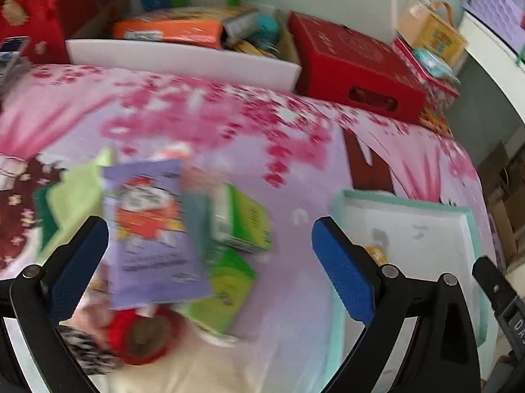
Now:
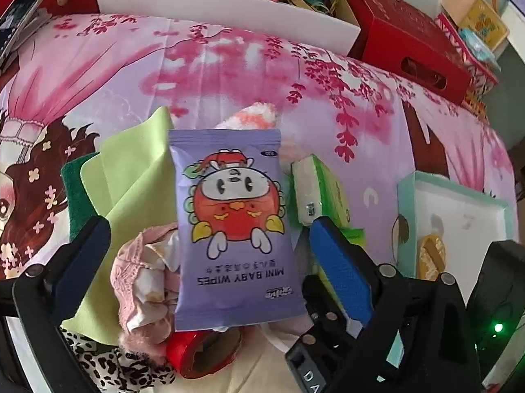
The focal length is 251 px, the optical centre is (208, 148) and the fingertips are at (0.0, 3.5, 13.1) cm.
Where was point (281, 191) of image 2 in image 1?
[180, 202]
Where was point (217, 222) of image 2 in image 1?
[133, 227]
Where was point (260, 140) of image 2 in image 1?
[167, 167]
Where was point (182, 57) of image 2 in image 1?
[135, 105]
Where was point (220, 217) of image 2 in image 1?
[135, 223]
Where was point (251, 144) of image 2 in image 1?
[158, 170]
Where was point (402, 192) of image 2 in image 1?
[333, 210]
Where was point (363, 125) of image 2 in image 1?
[295, 154]
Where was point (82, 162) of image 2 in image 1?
[47, 188]
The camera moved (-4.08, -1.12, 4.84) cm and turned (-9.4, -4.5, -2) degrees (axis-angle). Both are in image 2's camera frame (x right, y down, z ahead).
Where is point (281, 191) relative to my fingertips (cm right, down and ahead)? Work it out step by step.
Match in image 1: (180, 202)
Lens distortion: small
With the camera's turn undone = (180, 202) rotated by (9.4, 4.5, 2) degrees = (199, 159)
Parallax in x = 199 − 281 = -82 px
Pixels from centre = 199 − 208 = -9 px
Depth = (focal length × move right − pixels from centre × move ahead) / parallax = (251 × (-4.08) − (-9) × 4.84) / (-82) = (-1024.08 − (-43.56)) / (-82) = -980.52 / (-82) = 12.0 cm
Right of the camera ≈ 3.6 cm
Down from the camera ≈ 2.1 cm
From the fingertips = (right, down, depth) − fingertips = (3.6, 2.1, 12.0) − (0.0, 3.5, 13.1) = (3.6, -1.4, -1.1) cm
Between the fingers? maybe
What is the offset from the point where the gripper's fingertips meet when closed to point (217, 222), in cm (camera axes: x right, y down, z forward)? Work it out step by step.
Match in image 1: (133, 227)
Lens distortion: too large to triangulate
Depth by eye ≈ 11.1 cm
Right of the camera = (x − centre x) × depth / focal length = (217 − 208) × 11.1 / 251 = 0.4 cm
Down from the camera = (y − centre y) × depth / focal length = (222 − 148) × 11.1 / 251 = 3.3 cm
From the fingertips = (right, down, depth) − fingertips = (0.4, 3.3, 11.1) − (0.0, 3.5, 13.1) = (0.4, -0.2, -2.0) cm
Between the fingers? yes
